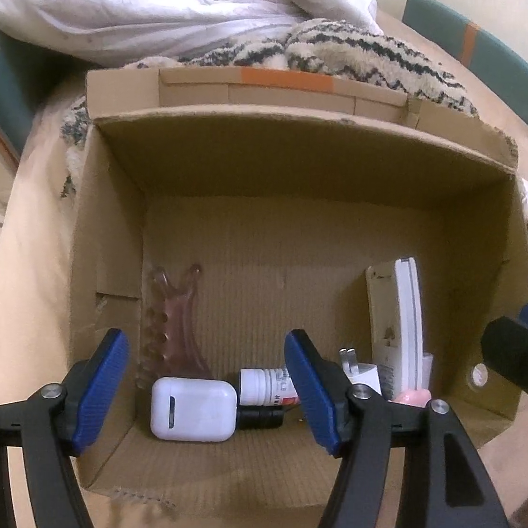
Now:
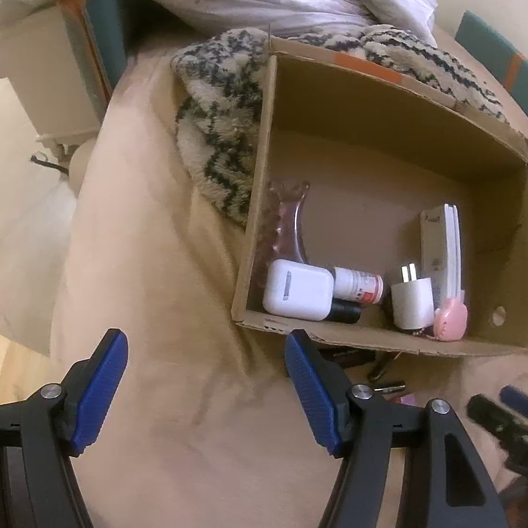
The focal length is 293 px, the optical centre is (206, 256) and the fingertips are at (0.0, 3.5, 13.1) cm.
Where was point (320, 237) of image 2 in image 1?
[222, 332]
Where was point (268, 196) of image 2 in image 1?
[152, 291]
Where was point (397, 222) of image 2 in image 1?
[333, 289]
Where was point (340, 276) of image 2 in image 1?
[247, 382]
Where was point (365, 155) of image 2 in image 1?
[281, 207]
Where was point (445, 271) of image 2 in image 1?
[399, 350]
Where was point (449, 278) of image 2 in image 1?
[404, 360]
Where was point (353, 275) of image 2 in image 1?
[265, 378]
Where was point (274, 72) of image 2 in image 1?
[88, 150]
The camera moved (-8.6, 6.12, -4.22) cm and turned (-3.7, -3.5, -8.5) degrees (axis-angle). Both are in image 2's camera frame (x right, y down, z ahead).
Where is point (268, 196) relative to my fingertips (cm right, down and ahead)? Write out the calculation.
Match in image 1: (152, 291)
Lens distortion: small
Corrected for the turn = (152, 291) rotated by (3.7, 3.5, 8.5) degrees = (167, 265)
Parallax in x = 167 - 268 = -101 px
Pixels from centre = 167 - 206 = -39 px
Depth = (focal length * move right - pixels from centre * move ahead) / parallax = (293 * (-8.6) - (-39) * (-4.22)) / (-101) = (-2519.8 - 164.58) / (-101) = -2684.38 / (-101) = 26.6 cm
Right of the camera: about 5.8 cm
Down from the camera: about -5.6 cm
Offset = (right, down, depth) - fingertips = (5.8, -5.6, 26.6) - (0.0, 3.5, 13.1) = (5.8, -9.1, 13.5) cm
Would closing now pinch that exact spot? no
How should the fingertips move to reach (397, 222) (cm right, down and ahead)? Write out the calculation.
Match in image 1: (333, 289)
Lens distortion: too large to triangulate
Estimated depth: about 24.7 cm
Right of the camera: about 19.2 cm
Down from the camera: about -3.4 cm
Offset = (right, down, depth) - fingertips = (19.2, -3.4, 24.7) - (0.0, 3.5, 13.1) = (19.2, -6.9, 11.6) cm
Would closing now pinch that exact spot? no
